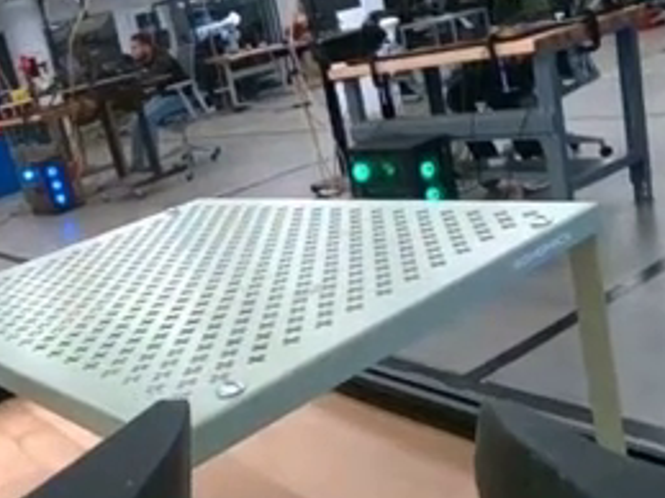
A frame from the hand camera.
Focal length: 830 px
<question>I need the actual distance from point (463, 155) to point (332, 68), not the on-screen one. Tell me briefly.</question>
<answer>Straight line: 0.70 meters.</answer>
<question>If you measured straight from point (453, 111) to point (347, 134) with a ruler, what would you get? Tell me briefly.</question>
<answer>About 0.47 meters, straight-line.</answer>
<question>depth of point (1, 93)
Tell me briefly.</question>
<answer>Close to 4.61 meters.</answer>
